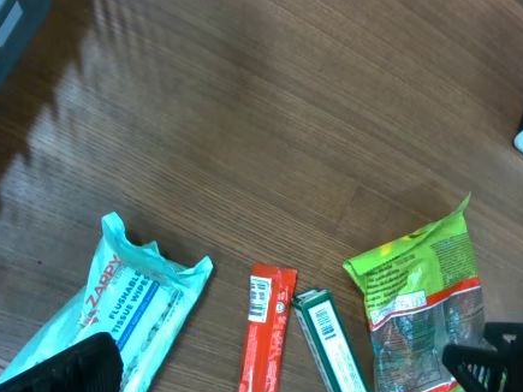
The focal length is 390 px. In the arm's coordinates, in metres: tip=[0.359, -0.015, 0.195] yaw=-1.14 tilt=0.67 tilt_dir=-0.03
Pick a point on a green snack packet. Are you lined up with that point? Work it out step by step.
Green snack packet: pixel (415, 275)
Going straight down, the gripper lands at: (221, 295)
Error right in the picture ≈ 0.143 m
Error up in the picture ≈ 0.016 m
Picture right, in the arm's axes = (cos(yaw), sin(yaw)) = (cos(-1.14), sin(-1.14)) = (0.418, -0.909)
Picture up, in the arm's axes = (-sin(yaw), cos(yaw)) = (0.909, 0.418)
Move = error right * picture right + error up * picture up = 0.143 * (0.418, -0.909) + 0.016 * (0.909, 0.418) = (0.074, -0.123) m
New position = tip + move = (0.359, -0.015) + (0.074, -0.123) = (0.433, -0.138) m
Length of the move = sqrt(0.074^2 + (-0.123)^2) = 0.144 m
Lined up (within 0.02 m)? 0.144 >= 0.02, so no
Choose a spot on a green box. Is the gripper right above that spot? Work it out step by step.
Green box: pixel (348, 390)
Going straight down, the gripper lands at: (221, 295)
Error right in the picture ≈ 0.087 m
Error up in the picture ≈ -0.065 m
Picture right, in the arm's axes = (cos(yaw), sin(yaw)) = (cos(-1.14), sin(-1.14)) = (0.418, -0.909)
Picture up, in the arm's axes = (-sin(yaw), cos(yaw)) = (0.909, 0.418)
Move = error right * picture right + error up * picture up = 0.087 * (0.418, -0.909) + (-0.065) * (0.909, 0.418) = (-0.023, -0.106) m
New position = tip + move = (0.359, -0.015) + (-0.023, -0.106) = (0.336, -0.121) m
Length of the move = sqrt((-0.023)^2 + (-0.106)^2) = 0.108 m
Lined up (within 0.02 m)? 0.108 >= 0.02, so no
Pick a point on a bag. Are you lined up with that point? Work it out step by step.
Bag: pixel (135, 301)
Going straight down, the gripper lands at: (221, 295)
Error right in the picture ≈ -0.056 m
Error up in the picture ≈ -0.001 m
Picture right, in the arm's axes = (cos(yaw), sin(yaw)) = (cos(-1.14), sin(-1.14)) = (0.418, -0.909)
Picture up, in the arm's axes = (-sin(yaw), cos(yaw)) = (0.909, 0.418)
Move = error right * picture right + error up * picture up = -0.056 * (0.418, -0.909) + (-0.001) * (0.909, 0.418) = (-0.024, 0.050) m
New position = tip + move = (0.359, -0.015) + (-0.024, 0.050) = (0.335, 0.035) m
Length of the move = sqrt((-0.024)^2 + 0.050^2) = 0.055 m
Lined up (within 0.02 m)? 0.055 >= 0.02, so no
